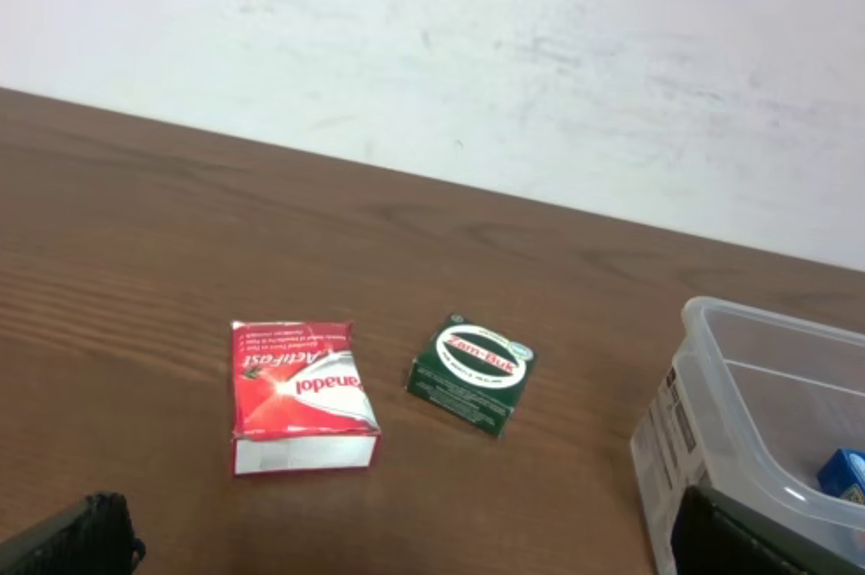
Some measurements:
Give me the width of the red packet at pixel (306, 426), please.
a) 6.3 centimeters
b) 3.0 centimeters
a
What is the distance between the camera and the red packet at pixel (306, 426)?
a) 5.6 centimeters
b) 58.4 centimeters
c) 26.7 centimeters
d) 12.2 centimeters
c
